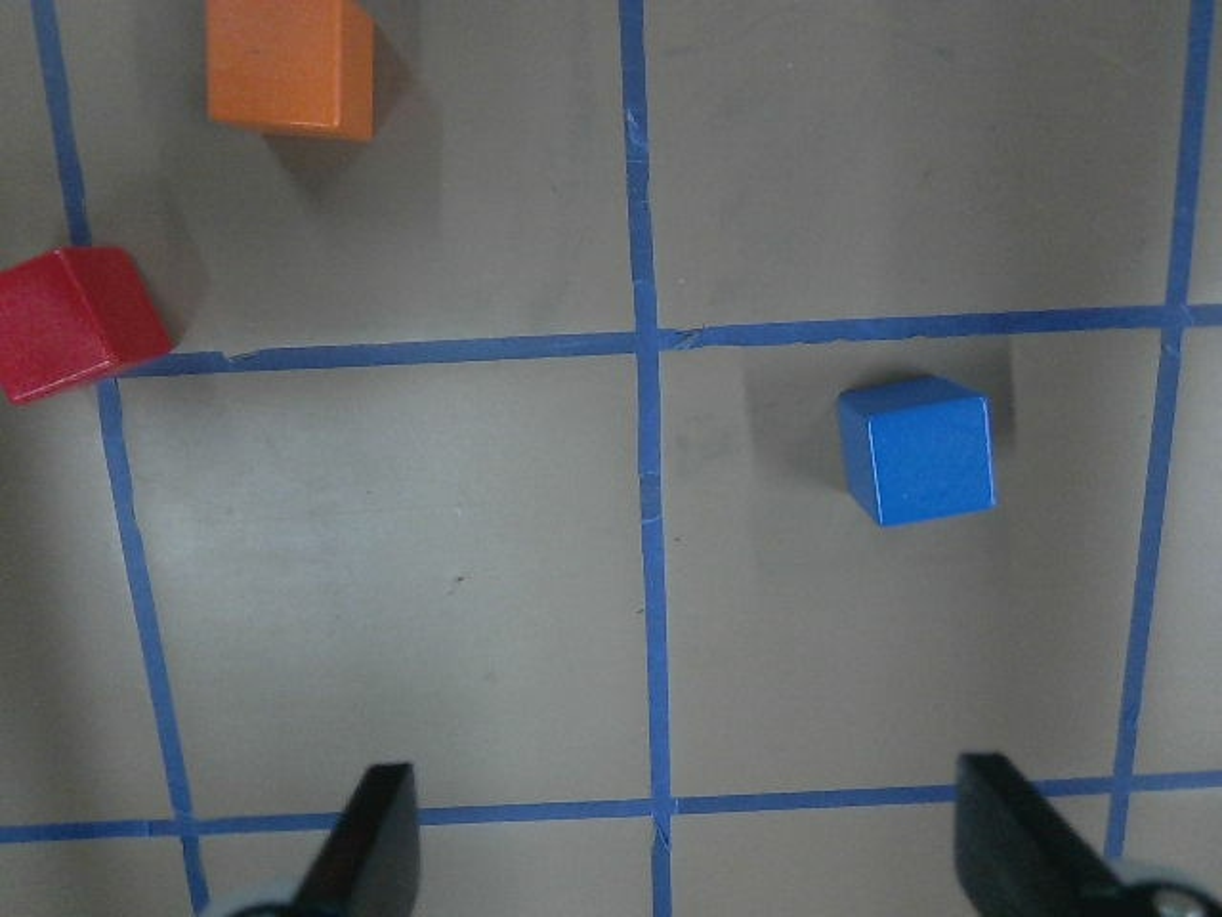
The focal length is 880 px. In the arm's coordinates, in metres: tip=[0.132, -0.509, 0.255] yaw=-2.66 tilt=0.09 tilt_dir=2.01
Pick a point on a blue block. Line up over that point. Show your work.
Blue block: pixel (913, 438)
Going straight down, the gripper lands at: (644, 484)
Gap right in the picture ~ 0.108 m
Gap up in the picture ~ 0.029 m
Picture right, in the arm's axes = (cos(yaw), sin(yaw)) = (cos(-2.66), sin(-2.66)) = (-0.886, -0.463)
Picture up, in the arm's axes = (-sin(yaw), cos(yaw)) = (0.463, -0.886)
Move = gap right * picture right + gap up * picture up = 0.108 * (-0.886, -0.463) + 0.029 * (0.463, -0.886) = (-0.082, -0.076) m
New position = tip + move = (0.132, -0.509) + (-0.082, -0.076) = (0.050, -0.585) m
Distance to move = sqrt((-0.082)**2 + (-0.076)**2) = 0.112 m
Lined up before moving (within 0.02 m)? 0.112 >= 0.02, so no
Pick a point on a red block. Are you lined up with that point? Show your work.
Red block: pixel (79, 316)
Going straight down, the gripper lands at: (644, 484)
Gap right in the picture ~ -0.221 m
Gap up in the picture ~ 0.083 m
Picture right, in the arm's axes = (cos(yaw), sin(yaw)) = (cos(-2.66), sin(-2.66)) = (-0.886, -0.463)
Picture up, in the arm's axes = (-sin(yaw), cos(yaw)) = (0.463, -0.886)
Move = gap right * picture right + gap up * picture up = -0.221 * (-0.886, -0.463) + 0.083 * (0.463, -0.886) = (0.234, 0.029) m
New position = tip + move = (0.132, -0.509) + (0.234, 0.029) = (0.366, -0.480) m
Distance to move = sqrt(0.234**2 + 0.029**2) = 0.236 m
Lined up (within 0.02 m)? 0.236 >= 0.02, so no
